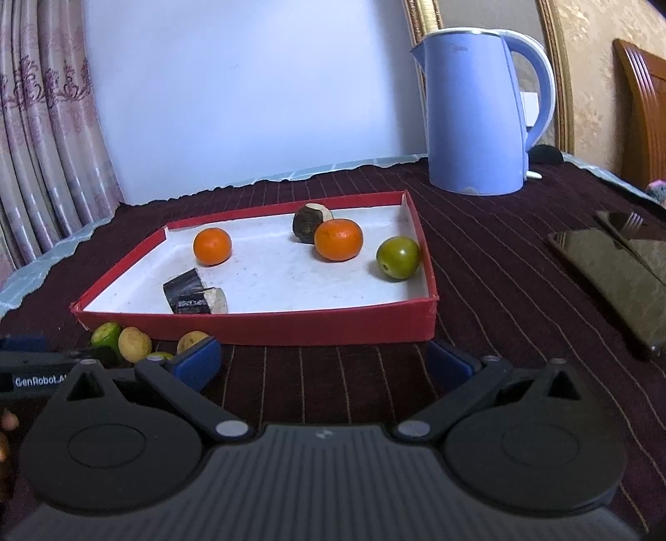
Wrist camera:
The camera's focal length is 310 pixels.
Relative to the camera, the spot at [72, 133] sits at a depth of 86.1 cm.
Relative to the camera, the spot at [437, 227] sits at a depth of 30.8 cm.
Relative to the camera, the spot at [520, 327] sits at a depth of 16.6 cm.
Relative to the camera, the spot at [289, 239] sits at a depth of 33.8 cm.
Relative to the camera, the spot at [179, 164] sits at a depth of 98.8 cm.
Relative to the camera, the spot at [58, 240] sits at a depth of 77.3 cm.
